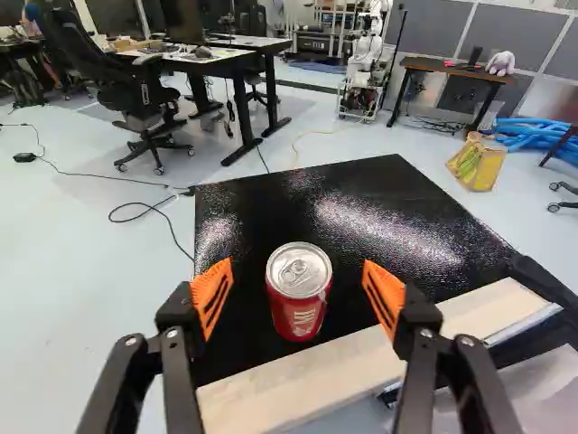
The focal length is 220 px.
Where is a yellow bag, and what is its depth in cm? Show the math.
Pixel: (476, 165)
Opposite edges: (458, 152), (497, 174)
Apparent size = √((497 - 458)² + (174 - 152)²) = 45 px
Real size ≈ 37.7 cm
Depth = focal length × real size / apparent size = 220 × 37.7 / 45 = 184.3 cm
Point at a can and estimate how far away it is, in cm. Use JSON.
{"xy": [300, 271], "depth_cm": 17.4}
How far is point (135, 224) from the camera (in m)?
1.42
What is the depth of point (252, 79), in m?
2.67
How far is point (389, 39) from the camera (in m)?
2.52
